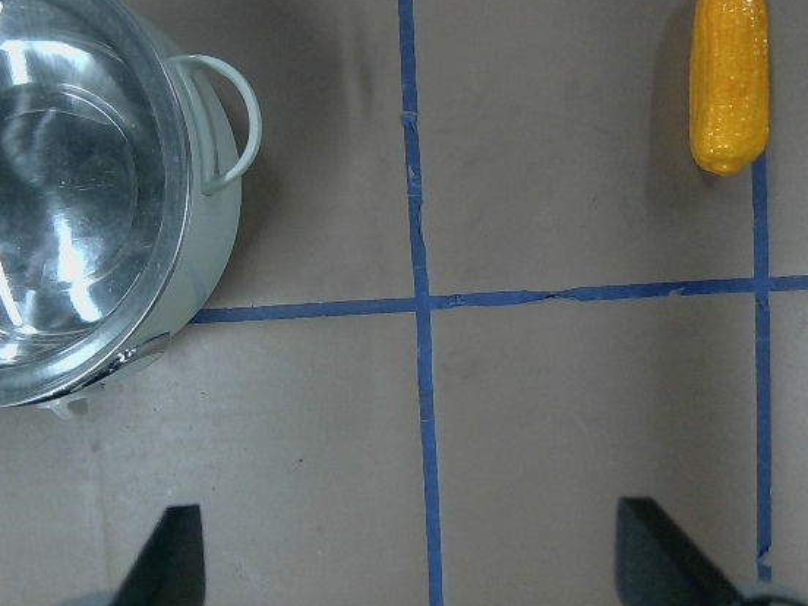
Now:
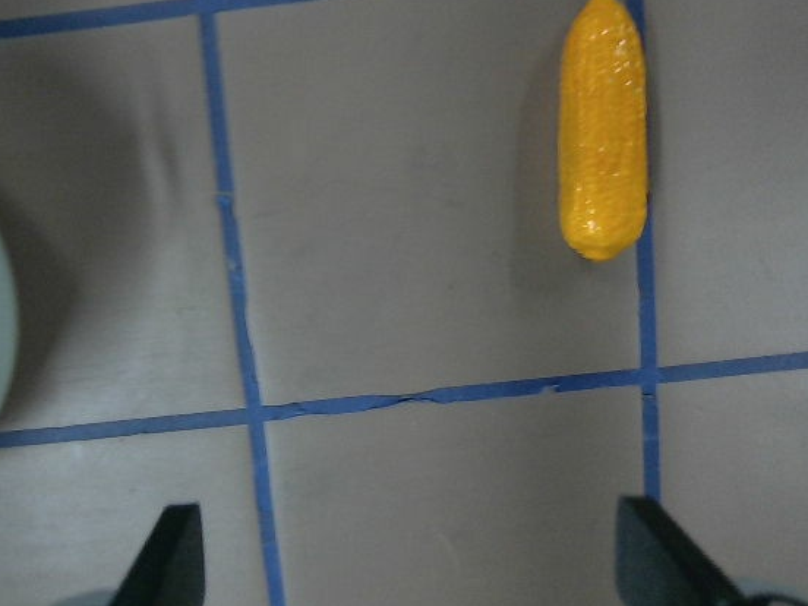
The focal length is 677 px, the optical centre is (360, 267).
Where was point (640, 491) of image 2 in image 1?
[753, 387]
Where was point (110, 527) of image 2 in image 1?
[289, 399]
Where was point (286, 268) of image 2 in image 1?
[456, 178]
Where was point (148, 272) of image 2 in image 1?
[341, 177]
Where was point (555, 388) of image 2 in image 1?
[681, 292]
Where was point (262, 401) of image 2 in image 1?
[429, 292]
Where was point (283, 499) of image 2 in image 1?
[440, 380]
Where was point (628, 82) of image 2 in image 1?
[754, 25]
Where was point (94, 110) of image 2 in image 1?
[309, 42]
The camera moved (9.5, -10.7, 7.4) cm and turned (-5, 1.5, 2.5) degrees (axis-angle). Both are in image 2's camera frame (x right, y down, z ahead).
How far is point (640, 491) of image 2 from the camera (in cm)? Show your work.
Match in image 1: (753, 387)
Lens distortion: small
With the camera's turn undone = (753, 387) rotated by (5, -1.5, -2.5) degrees = (729, 309)
Parallax in y = 309 - 491 = -182 px
Pixels from centre = 309 - 267 = 42 px
Depth = (focal length · move down - pixels from centre · move ahead) / parallax = (677 · (-10.7) - 42 · 7.4) / (-182) = (-7243.9 - 310.8) / (-182) = -7554.7 / (-182) = 41.5 cm
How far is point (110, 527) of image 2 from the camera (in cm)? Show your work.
Match in image 1: (289, 399)
Lens distortion: small
With the camera's turn undone = (289, 399) rotated by (5, -1.5, -2.5) degrees = (277, 342)
Parallax in y = 342 - 527 = -185 px
Pixels from centre = 342 - 267 = 75 px
Depth = (focal length · move down - pixels from centre · move ahead) / parallax = (677 · (-10.7) - 75 · 7.4) / (-185) = (-7243.9 - 555) / (-185) = -7798.9 / (-185) = 42.2 cm
